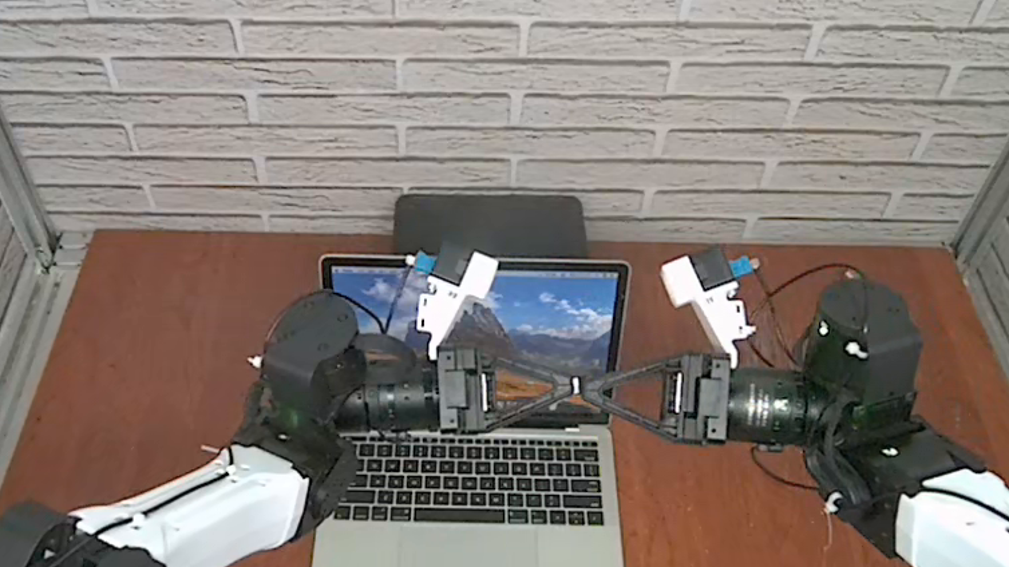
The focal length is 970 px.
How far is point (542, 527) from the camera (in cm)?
96.9
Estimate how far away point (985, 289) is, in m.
1.25
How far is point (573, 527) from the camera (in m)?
0.97
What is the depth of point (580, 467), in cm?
101.6
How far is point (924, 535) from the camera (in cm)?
59.0
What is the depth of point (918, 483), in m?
0.60
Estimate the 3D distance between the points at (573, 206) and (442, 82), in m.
0.23
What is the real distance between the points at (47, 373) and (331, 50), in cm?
48.8
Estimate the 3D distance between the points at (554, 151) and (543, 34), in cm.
16.2
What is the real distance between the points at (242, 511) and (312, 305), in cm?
15.4
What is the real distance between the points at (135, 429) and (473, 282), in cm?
49.9
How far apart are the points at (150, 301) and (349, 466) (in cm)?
55.8
